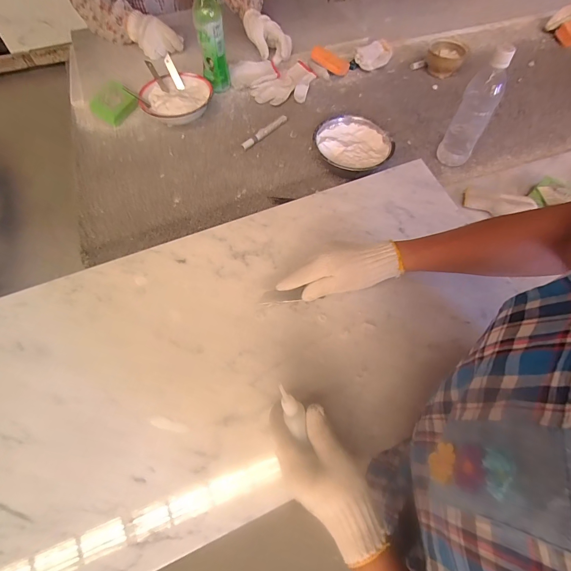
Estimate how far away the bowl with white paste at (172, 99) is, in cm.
71.2
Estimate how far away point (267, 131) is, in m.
0.683
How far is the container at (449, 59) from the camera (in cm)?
79.2
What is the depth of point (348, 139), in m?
0.609
